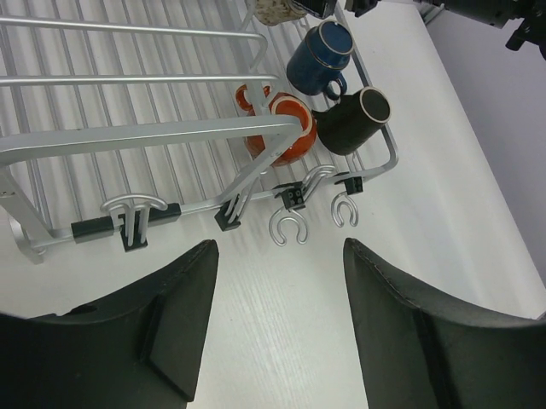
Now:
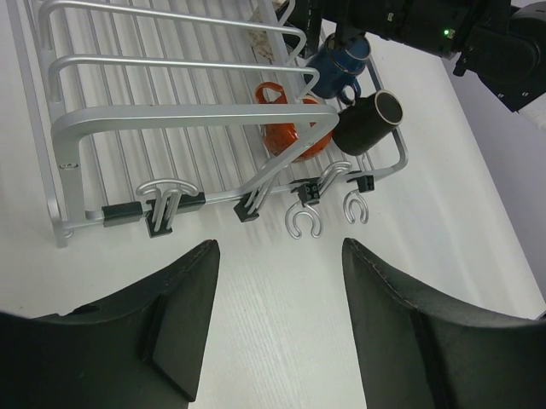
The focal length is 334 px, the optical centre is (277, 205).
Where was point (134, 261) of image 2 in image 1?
[113, 274]
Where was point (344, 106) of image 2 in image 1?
[331, 103]
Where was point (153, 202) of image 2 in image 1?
[123, 216]
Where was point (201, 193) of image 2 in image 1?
[176, 205]
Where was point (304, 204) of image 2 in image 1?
[290, 210]
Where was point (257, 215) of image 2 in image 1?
[238, 223]
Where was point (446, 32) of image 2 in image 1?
moved
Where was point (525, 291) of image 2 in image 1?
[528, 287]
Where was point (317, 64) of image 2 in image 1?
[299, 60]
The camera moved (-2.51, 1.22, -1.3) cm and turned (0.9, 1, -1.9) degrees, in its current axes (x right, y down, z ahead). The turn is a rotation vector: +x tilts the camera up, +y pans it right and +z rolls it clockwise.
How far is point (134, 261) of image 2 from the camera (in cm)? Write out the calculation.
Same point in image 1: (113, 274)
Lens distortion: small
With the camera's turn undone = (113, 274) rotated by (-0.9, -1, 1.9) degrees = (103, 274)
Parallax in x = 103 - 134 = -31 px
Pixels from centre = 103 - 277 = -174 px
Depth = (focal length * move right - pixels from centre * move ahead) / parallax = (334 * (-2.51) - (-174) * (-1.3)) / (-31) = (-838.34 - 226.2) / (-31) = -1064.54 / (-31) = 34.3 cm
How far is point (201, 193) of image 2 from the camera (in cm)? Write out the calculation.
Same point in image 1: (176, 205)
Lens distortion: small
With the camera's turn undone = (176, 205) rotated by (-0.9, -1, 1.9) degrees = (170, 207)
Parallax in x = 170 - 201 = -31 px
Pixels from centre = 170 - 277 = -107 px
Depth = (focal length * move right - pixels from centre * move ahead) / parallax = (334 * (-2.51) - (-107) * (-1.3)) / (-31) = (-838.34 - 139.1) / (-31) = -977.44 / (-31) = 31.5 cm
